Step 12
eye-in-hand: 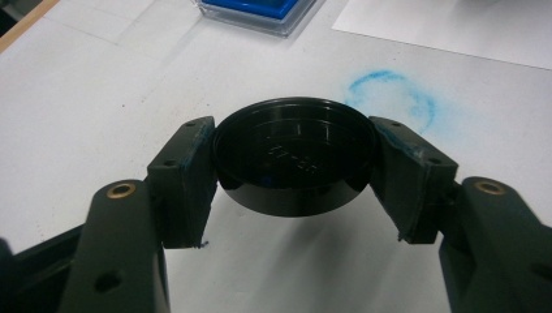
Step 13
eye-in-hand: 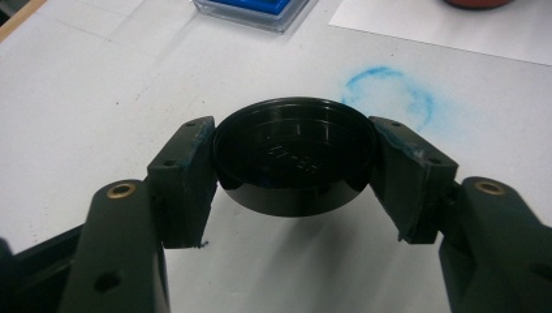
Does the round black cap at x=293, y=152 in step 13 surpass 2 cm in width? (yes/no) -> yes
